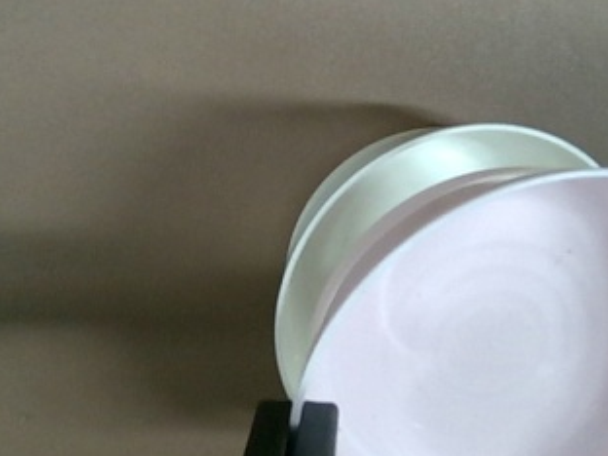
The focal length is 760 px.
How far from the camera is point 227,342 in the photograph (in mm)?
259

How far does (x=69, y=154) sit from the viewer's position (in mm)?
230

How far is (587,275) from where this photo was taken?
0.199m

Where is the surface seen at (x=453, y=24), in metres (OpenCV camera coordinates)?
(0.048, -0.066, 0.239)

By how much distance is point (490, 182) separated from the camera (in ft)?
0.538

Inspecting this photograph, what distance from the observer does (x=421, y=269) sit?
19.8 centimetres

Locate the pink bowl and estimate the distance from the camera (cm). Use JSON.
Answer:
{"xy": [571, 369], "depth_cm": 20.8}

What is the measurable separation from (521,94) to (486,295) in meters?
0.083

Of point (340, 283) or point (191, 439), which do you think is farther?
point (191, 439)

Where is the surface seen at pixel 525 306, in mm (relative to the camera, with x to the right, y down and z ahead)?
(60, 21, 204)

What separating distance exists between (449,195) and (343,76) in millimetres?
87

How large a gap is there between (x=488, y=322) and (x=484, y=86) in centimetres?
8.5

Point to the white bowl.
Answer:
[367, 213]

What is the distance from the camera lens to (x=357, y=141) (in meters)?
0.245

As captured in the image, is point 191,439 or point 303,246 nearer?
point 303,246

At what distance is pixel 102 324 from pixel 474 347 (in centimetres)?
11.9

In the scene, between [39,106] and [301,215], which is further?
[301,215]

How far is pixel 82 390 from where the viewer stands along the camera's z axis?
25.5 centimetres

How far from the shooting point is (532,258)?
7.83 inches
